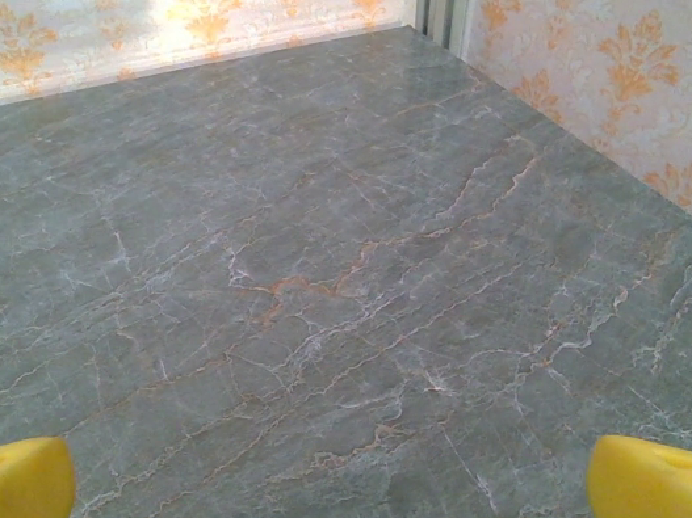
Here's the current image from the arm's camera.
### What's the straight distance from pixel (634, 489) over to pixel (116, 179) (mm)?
292 mm

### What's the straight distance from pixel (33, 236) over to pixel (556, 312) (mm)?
256 mm

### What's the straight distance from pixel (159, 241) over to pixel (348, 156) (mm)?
121 mm

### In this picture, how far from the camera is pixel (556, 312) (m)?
0.218 m

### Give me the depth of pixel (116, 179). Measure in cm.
29.6 cm

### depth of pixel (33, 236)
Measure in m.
0.259 m

